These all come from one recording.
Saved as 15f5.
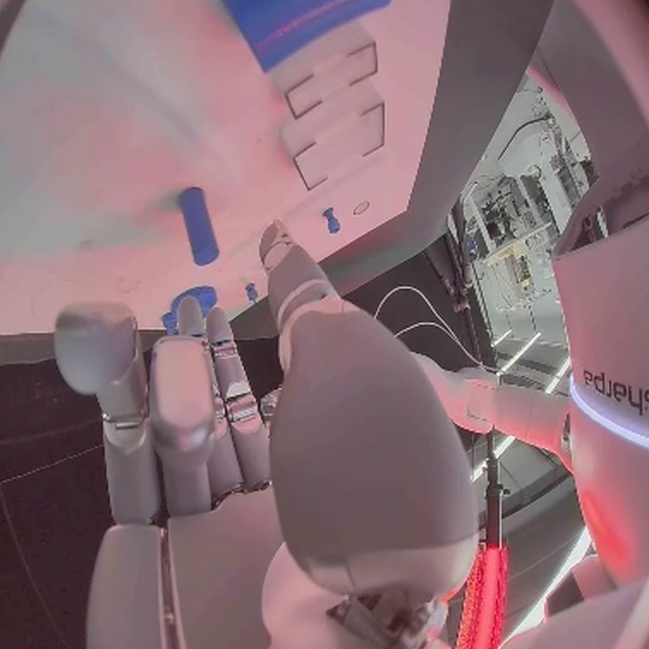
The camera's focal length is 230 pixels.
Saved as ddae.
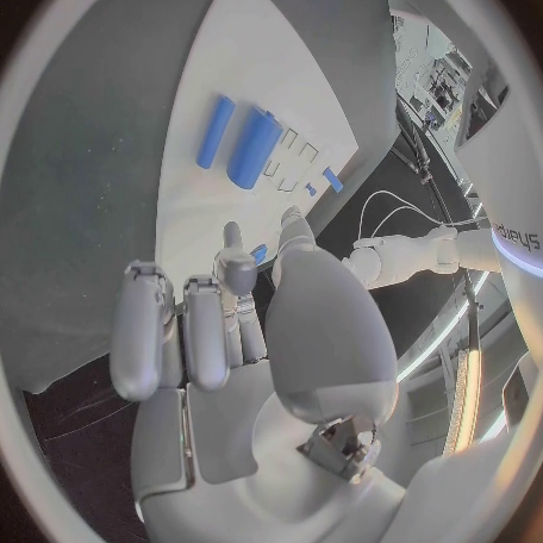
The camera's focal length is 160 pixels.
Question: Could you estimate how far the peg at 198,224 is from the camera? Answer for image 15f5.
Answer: Roughly 12.1 cm

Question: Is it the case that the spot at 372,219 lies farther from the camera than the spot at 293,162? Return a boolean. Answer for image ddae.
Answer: True

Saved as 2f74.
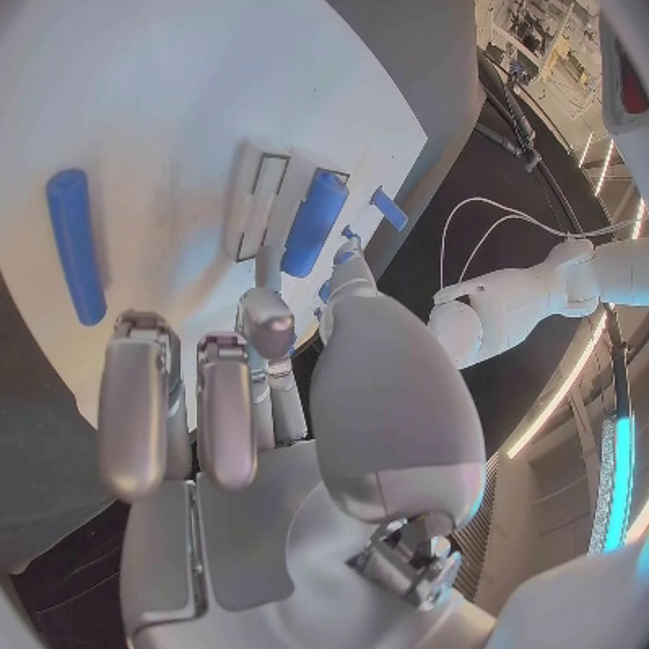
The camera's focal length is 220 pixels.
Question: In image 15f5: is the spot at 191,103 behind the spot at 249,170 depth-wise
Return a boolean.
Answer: False

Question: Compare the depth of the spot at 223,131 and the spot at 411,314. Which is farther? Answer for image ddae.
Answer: The spot at 411,314

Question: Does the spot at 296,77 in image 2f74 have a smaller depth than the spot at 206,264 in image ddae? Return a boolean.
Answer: True

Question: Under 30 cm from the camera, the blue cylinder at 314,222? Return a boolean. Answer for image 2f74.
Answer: True

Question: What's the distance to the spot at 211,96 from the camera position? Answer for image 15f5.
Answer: Roughly 9.0 cm

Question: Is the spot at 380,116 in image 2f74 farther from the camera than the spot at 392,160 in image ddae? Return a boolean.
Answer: False

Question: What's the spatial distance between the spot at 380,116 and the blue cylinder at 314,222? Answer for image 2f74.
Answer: Roughly 9.9 cm

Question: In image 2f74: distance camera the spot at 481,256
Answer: Roughly 56.4 cm

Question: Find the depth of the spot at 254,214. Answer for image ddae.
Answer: Roughly 25.9 cm

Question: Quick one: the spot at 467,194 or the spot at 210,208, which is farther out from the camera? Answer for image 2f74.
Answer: The spot at 467,194

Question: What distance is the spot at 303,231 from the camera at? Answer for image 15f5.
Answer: Roughly 26.1 cm

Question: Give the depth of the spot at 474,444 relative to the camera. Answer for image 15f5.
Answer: Roughly 61.6 cm

